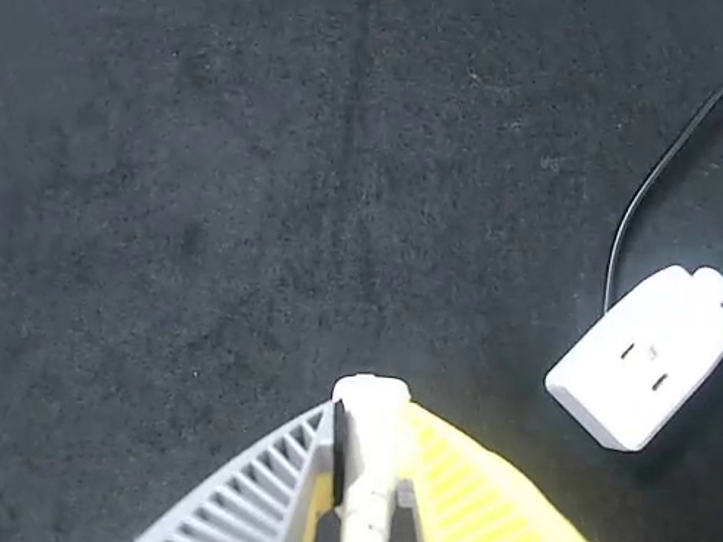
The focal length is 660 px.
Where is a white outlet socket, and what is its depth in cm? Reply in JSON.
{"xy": [644, 375], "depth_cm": 18.4}
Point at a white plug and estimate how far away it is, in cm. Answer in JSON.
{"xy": [366, 481], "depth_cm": 12.6}
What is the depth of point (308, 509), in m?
0.109
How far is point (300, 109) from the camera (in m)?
0.241
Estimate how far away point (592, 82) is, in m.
0.230
